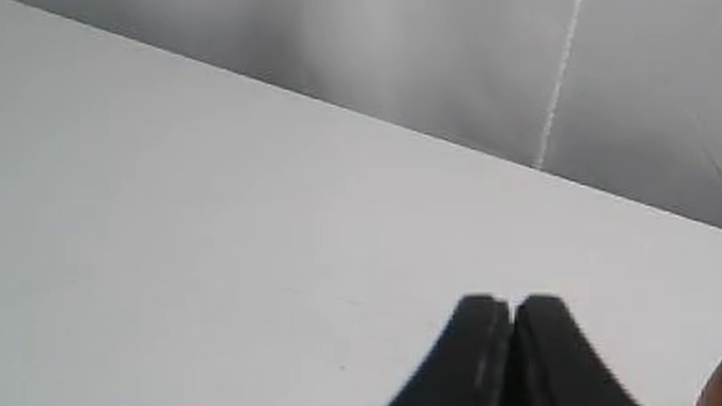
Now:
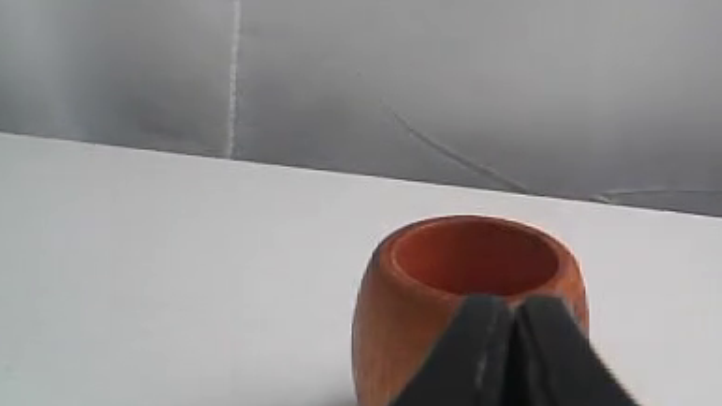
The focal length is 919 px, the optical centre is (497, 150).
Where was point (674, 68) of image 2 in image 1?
out of view
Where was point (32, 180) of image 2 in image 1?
[360, 171]
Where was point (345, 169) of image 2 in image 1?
[650, 205]
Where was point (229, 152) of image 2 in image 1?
[539, 166]
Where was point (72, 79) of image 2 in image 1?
[404, 72]
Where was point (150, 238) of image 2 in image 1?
[460, 256]
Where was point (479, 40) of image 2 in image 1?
out of view
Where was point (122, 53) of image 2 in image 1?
[454, 54]
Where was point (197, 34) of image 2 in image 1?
[527, 46]
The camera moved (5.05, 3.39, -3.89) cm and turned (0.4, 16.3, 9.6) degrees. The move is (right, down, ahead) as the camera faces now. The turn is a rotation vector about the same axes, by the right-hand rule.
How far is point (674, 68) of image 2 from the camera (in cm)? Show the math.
In image 1: out of view, so can't triangulate
Depth by eye ~ 78.4 cm
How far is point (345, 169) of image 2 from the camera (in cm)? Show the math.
In image 1: (650, 205)
Lens distortion: small
With the camera's turn undone = (650, 205) rotated by (-0.4, -16.3, -9.6) degrees = (395, 207)
Parallax in x = 395 - 345 = 50 px
Pixels from centre = 395 - 497 = -102 px
Depth = (focal length * move right - pixels from centre * move ahead) / parallax = (919 * 5.05 - (-102) * (-3.89)) / 50 = (4640.95 - 396.78) / 50 = 4244.17 / 50 = 84.9 cm
